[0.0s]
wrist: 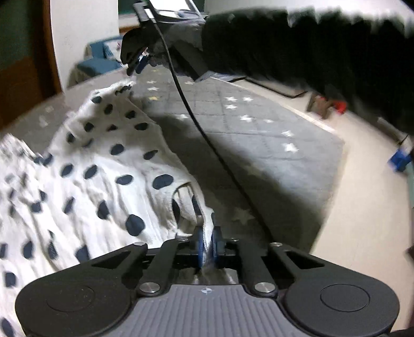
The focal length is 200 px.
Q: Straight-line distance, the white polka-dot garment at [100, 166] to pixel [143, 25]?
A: About 21.6 centimetres.
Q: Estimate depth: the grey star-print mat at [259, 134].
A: About 30.6 centimetres.
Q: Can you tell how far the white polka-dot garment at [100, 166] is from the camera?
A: About 21.7 centimetres.
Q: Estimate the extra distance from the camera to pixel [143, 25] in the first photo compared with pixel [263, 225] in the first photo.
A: About 4.2 centimetres.
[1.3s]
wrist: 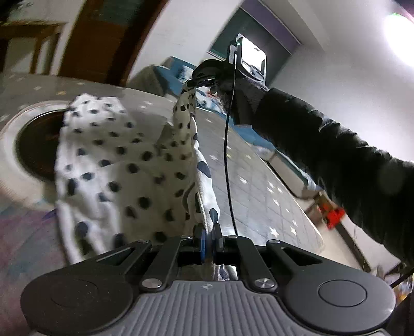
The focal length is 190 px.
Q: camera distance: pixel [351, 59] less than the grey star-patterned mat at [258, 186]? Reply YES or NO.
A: NO.
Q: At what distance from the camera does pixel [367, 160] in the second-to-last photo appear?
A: About 157.1 centimetres.
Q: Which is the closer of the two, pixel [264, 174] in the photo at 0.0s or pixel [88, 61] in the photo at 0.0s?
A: Pixel [264, 174] in the photo at 0.0s.
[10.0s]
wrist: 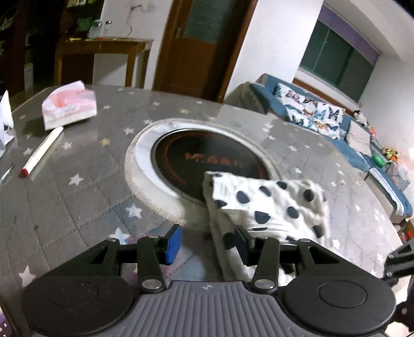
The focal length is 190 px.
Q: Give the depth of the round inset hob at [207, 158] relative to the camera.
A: About 36.6 centimetres.
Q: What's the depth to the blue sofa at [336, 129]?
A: About 214.5 centimetres.
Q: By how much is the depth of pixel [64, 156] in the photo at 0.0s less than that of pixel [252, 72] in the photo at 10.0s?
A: 173.9 centimetres.
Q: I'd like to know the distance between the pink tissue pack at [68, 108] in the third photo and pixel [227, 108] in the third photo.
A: About 47.7 centimetres.
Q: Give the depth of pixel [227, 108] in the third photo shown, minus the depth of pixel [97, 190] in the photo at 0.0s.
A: 41.4 centimetres.
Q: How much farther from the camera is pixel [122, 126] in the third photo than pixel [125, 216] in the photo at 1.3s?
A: 14.4 centimetres.
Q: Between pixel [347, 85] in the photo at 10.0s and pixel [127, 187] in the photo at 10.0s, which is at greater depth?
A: Pixel [347, 85] in the photo at 10.0s.
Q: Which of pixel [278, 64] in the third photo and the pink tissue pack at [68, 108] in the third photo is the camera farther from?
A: Pixel [278, 64] in the third photo.
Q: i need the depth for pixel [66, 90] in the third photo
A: About 27.5 centimetres.
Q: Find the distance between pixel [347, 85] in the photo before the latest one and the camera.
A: About 234.5 centimetres.
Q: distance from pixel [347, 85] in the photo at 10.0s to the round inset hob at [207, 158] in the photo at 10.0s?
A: About 390.7 centimetres.
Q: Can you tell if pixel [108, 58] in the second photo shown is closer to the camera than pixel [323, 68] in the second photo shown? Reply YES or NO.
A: YES.
